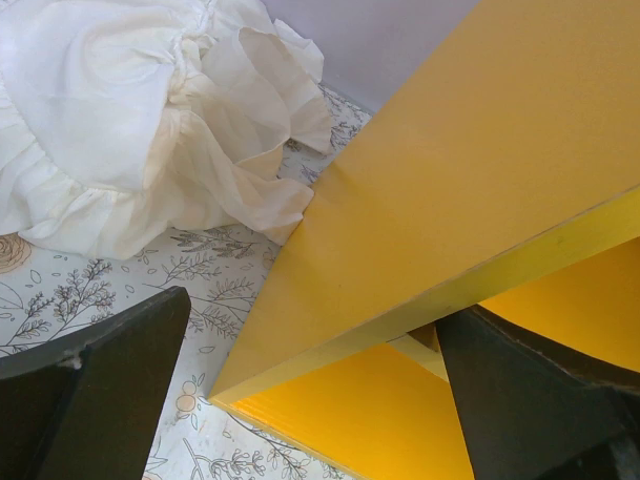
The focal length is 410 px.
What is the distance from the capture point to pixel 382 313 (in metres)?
0.135

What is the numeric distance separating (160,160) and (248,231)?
11.2 cm

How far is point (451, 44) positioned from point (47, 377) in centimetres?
27.7

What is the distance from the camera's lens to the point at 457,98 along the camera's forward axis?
195 mm

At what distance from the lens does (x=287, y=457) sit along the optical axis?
11.24 inches

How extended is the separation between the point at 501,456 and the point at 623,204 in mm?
63

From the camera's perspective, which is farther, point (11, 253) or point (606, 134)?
point (11, 253)

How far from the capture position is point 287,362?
0.189 metres

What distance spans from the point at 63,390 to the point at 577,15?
0.610 ft

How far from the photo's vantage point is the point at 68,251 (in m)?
0.265

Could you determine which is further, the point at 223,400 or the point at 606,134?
the point at 223,400

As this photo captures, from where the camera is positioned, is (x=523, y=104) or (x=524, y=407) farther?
(x=523, y=104)

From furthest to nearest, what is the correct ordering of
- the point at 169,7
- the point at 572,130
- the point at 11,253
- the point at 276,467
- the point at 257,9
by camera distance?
the point at 257,9 → the point at 169,7 → the point at 276,467 → the point at 11,253 → the point at 572,130

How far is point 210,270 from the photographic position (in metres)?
0.321

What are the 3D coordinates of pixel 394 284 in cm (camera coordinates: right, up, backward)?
(2.5, -1.5, -13.9)

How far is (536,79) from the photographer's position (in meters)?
0.137

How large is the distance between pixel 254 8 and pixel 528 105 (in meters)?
0.398

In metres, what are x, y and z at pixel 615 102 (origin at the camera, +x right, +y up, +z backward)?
(0.071, 0.033, -0.098)

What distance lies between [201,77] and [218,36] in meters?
0.088

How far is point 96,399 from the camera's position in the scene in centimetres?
9.0

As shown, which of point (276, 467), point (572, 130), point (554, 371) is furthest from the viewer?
point (276, 467)

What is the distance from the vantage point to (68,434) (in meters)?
0.080

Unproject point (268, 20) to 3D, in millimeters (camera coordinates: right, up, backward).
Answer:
(-59, 251, -469)
